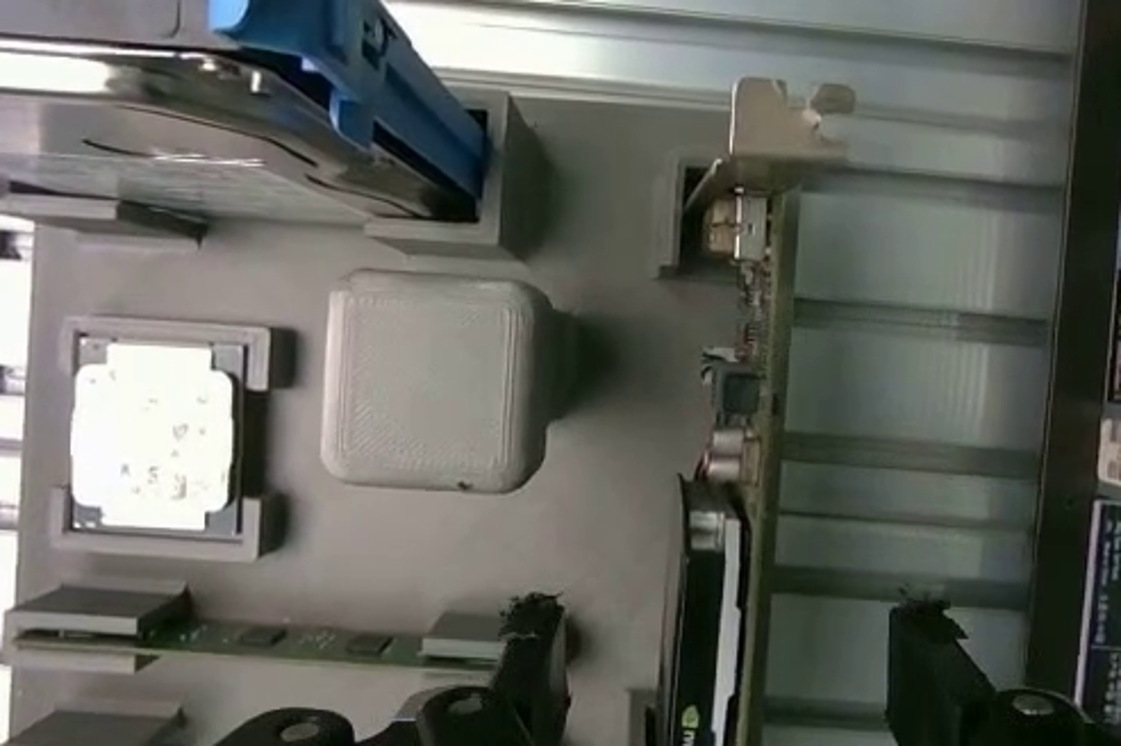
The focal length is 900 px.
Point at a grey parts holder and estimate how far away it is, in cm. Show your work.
Location: (460, 419)
Edge pixels: (439, 490), (451, 279)
Size in the image = sqrt((451 - 439)^2 + (490 - 279)^2) = 211 px
Physical size: about 2.8 cm
Depth = focal length * physical size / size in the image = 900 * 2.8 / 211 = 11.9 cm
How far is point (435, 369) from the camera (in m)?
0.118
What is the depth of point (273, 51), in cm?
10.7
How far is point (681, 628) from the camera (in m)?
0.185
